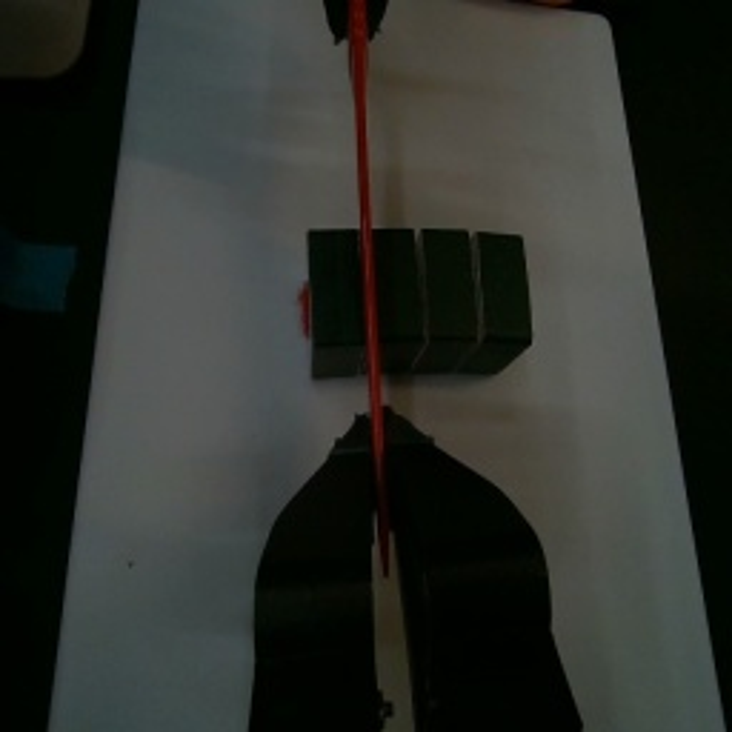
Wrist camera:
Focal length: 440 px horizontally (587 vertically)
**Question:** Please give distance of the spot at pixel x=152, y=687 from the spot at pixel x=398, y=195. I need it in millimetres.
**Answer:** 180 millimetres

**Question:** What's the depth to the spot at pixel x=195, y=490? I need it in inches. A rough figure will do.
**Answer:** 7 inches

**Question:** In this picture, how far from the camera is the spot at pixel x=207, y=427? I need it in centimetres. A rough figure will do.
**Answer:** 18 centimetres

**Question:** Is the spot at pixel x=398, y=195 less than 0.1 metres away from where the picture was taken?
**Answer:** no

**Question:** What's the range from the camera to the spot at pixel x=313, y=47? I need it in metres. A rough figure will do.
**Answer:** 0.22 metres

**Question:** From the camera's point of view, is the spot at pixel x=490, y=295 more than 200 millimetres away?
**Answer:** no

